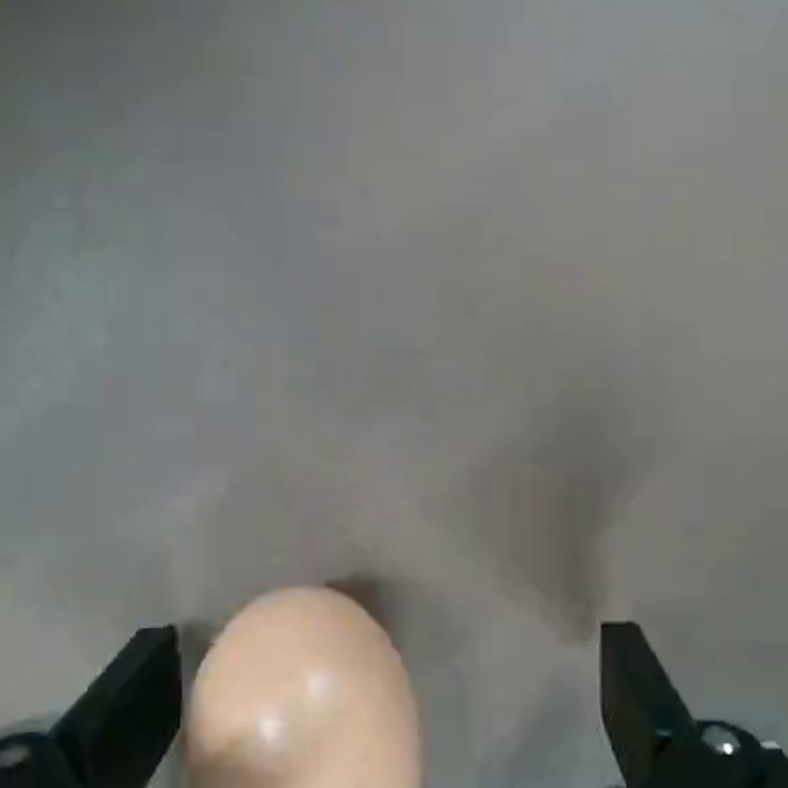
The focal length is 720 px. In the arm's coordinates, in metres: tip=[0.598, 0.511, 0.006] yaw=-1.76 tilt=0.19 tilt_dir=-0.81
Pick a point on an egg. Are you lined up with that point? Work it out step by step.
Egg: at (303, 733)
Going straight down, the gripper lands at: (395, 630)
Error right in the picture ≈ -0.017 m
Error up in the picture ≈ -0.005 m
Picture right, in the arm's axes = (cos(yaw), sin(yaw)) = (cos(-1.76), sin(-1.76)) = (-0.188, -0.982)
Picture up, in the arm's axes = (-sin(yaw), cos(yaw)) = (0.982, -0.188)
Move = error right × picture right + error up × picture up = -0.017 × (-0.188, -0.982) + (-0.005) × (0.982, -0.188) = (-0.002, 0.018) m
Target = tip + move = (0.598, 0.511) + (-0.002, 0.018) = (0.596, 0.529) m
Length of the move = √((-0.002)² + 0.018²) = 0.018 m
Lined up (within 0.02 m)? 0.018 < 0.02, so yes
